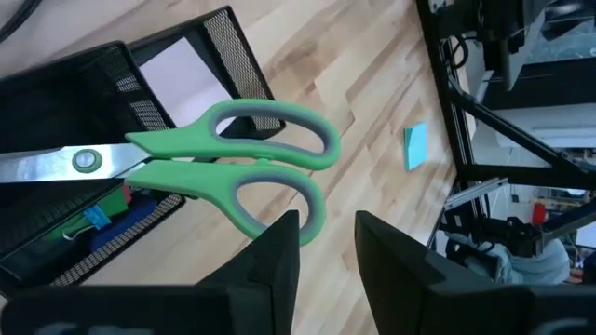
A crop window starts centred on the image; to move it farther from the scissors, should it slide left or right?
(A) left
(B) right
B

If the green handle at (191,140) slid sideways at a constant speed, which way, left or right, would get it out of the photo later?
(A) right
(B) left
A

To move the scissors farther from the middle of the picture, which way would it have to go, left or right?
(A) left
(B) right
A

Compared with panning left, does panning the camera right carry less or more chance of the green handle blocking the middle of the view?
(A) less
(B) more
A

